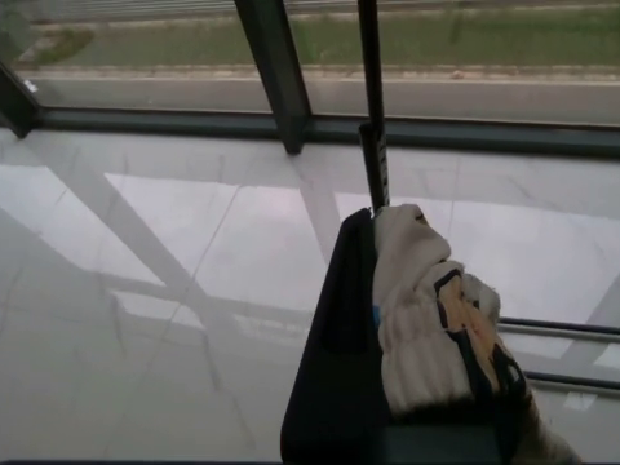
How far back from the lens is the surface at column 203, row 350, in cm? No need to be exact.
124 cm

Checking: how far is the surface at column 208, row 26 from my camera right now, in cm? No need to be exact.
144 cm

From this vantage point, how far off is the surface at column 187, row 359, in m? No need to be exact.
1.24 m

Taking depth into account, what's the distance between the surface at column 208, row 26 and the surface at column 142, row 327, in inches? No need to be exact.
40 in

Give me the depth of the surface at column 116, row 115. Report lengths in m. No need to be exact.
1.92 m

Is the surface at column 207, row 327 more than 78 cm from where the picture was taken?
yes

